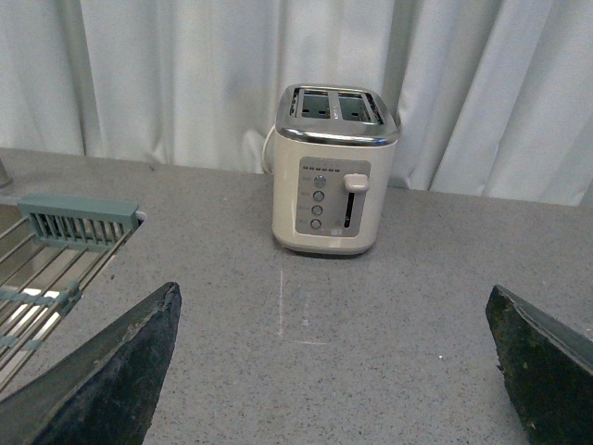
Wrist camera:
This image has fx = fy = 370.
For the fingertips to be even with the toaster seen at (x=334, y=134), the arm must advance 33.6 centimetres.
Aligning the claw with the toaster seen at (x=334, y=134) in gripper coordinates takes 3.4 centimetres right and 5.1 centimetres down.
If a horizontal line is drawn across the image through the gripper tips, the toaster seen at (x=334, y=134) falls above it.
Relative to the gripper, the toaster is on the right.
